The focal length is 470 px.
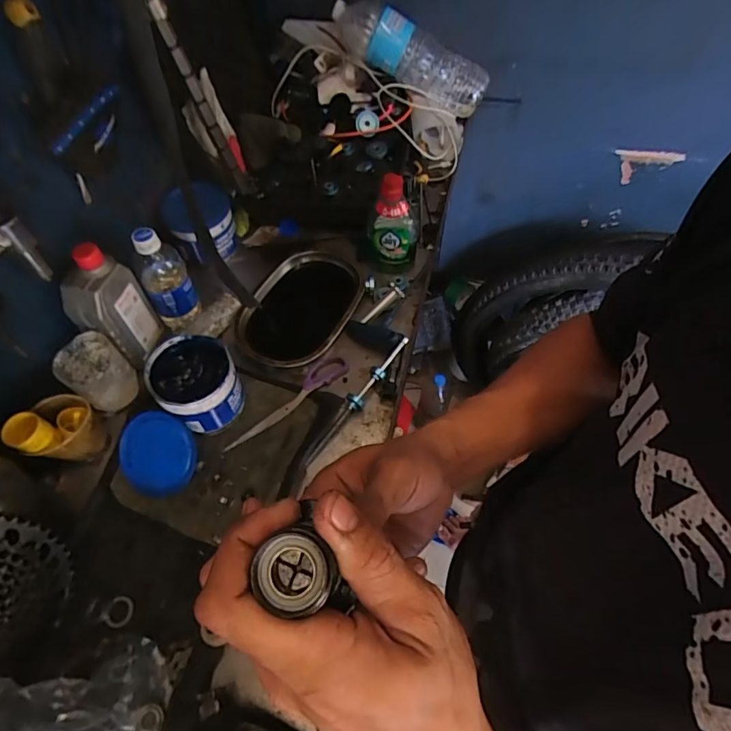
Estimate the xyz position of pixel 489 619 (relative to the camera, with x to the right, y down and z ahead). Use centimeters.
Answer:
(12.1, 24.9, 46.2)

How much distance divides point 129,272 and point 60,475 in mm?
276

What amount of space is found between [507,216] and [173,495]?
3.234ft

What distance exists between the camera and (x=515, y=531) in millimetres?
421

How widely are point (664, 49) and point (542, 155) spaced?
0.261 metres

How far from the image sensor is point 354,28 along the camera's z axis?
88.3cm

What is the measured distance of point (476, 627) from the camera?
472mm

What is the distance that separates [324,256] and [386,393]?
0.888 ft

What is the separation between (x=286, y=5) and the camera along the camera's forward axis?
87.1 centimetres

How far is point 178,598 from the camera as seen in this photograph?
0.506m

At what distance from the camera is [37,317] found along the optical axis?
56.6cm

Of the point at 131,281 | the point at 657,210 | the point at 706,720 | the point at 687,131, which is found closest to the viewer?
the point at 706,720

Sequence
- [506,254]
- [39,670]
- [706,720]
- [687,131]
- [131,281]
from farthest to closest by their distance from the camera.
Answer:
[506,254] > [687,131] > [131,281] > [39,670] > [706,720]

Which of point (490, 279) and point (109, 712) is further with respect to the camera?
point (490, 279)

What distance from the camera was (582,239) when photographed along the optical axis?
3.903 ft

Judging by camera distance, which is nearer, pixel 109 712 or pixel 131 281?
pixel 109 712

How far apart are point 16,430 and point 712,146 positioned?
1300 millimetres

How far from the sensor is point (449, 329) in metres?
1.384

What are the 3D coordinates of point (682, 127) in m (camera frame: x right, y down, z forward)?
(0.641, -0.480, 0.951)

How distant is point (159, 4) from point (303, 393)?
0.501 meters

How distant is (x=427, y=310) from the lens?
1.253 metres

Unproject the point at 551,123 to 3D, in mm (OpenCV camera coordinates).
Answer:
(384, -501, 974)

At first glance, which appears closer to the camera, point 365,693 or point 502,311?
point 365,693
